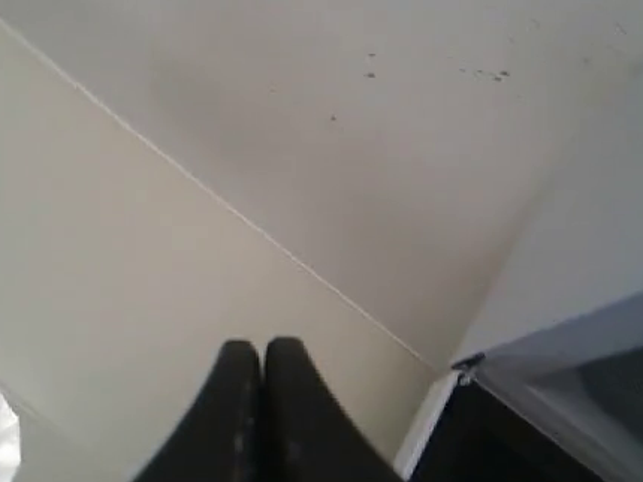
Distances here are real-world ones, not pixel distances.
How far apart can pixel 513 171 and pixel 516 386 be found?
1.116 ft

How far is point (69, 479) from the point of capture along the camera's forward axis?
3.059 ft

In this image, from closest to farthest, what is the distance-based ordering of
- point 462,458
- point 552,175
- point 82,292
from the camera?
point 462,458
point 552,175
point 82,292

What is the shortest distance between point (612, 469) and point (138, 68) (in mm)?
753

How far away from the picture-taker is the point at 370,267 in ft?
3.29

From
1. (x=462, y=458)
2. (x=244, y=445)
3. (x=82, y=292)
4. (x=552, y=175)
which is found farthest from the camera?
(x=82, y=292)

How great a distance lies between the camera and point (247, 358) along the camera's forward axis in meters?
0.11

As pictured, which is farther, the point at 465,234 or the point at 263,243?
the point at 263,243

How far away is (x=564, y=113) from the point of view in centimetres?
65.5

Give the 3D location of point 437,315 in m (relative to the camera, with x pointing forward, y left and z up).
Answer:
(0.998, -0.152, -0.097)

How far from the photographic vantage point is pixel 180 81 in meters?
0.93

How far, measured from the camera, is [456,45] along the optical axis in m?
0.66

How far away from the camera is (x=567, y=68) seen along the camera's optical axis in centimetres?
62.1

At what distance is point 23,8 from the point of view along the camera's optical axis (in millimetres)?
1006

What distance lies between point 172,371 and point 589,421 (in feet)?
2.14

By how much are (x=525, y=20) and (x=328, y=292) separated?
560 millimetres

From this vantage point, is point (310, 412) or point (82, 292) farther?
point (82, 292)

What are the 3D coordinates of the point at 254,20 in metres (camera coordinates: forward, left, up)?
(0.773, 0.071, 0.236)

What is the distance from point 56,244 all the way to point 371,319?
1.509ft

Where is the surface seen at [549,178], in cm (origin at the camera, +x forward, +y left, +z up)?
(71.8, -21.5, 6.0)

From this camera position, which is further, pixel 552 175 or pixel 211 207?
pixel 211 207

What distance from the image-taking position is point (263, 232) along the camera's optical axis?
1.07 m

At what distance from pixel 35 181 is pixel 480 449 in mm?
773
